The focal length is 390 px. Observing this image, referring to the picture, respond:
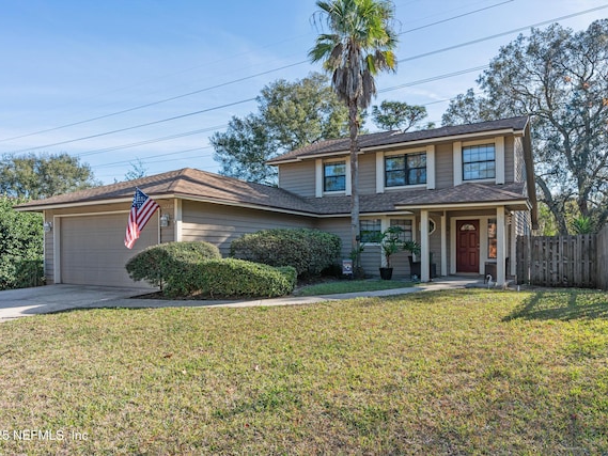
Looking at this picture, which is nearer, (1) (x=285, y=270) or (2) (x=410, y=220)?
(1) (x=285, y=270)

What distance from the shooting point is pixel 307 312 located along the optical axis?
706cm

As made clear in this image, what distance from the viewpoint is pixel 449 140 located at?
1416cm

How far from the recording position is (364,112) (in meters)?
29.5

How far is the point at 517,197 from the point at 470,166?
4153 millimetres

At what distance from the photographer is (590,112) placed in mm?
22315

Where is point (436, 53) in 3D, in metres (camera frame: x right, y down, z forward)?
(5.49, -7.20, 16.09)

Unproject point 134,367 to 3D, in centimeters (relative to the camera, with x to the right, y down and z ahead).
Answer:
(-196, 162, 457)

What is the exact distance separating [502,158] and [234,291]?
33.5 feet

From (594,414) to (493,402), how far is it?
737mm

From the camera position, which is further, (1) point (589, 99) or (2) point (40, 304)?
(1) point (589, 99)

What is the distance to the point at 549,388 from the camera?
351 centimetres

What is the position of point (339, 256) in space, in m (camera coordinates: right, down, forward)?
(1.32, 1.08, 14.59)

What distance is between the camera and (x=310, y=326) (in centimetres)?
602

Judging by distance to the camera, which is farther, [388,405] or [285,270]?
[285,270]

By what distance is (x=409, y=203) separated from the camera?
1178cm

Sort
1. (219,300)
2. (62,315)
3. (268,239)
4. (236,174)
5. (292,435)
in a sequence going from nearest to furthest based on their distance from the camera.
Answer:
(292,435) < (62,315) < (219,300) < (268,239) < (236,174)

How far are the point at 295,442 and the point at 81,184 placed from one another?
4559 cm

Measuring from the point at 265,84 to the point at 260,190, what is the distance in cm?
1715

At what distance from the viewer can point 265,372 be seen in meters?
4.24

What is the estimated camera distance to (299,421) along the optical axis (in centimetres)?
325

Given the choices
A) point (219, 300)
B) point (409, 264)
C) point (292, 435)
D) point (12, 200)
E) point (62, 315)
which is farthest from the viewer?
point (12, 200)

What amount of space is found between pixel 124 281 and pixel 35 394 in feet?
28.8
